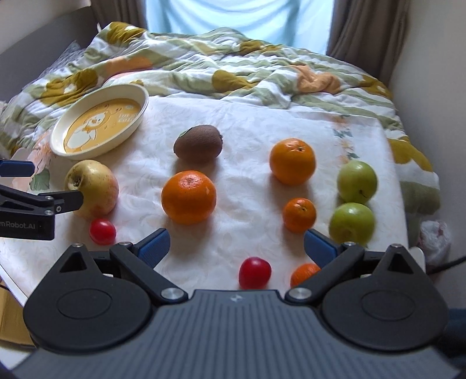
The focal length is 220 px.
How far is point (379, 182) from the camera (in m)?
0.257
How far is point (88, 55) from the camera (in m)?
0.815
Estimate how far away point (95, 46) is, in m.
0.818
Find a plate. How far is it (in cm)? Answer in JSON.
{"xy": [102, 119], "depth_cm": 33.3}
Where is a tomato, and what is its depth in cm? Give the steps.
Location: (254, 275)
Edges: (238, 273), (271, 273)
Span in pixels = 271 - 238 = 33 px
Physical span ≈ 2.9 cm
Depth = focal length * physical span / span in pixels = 220 * 2.9 / 33 = 19.3 cm
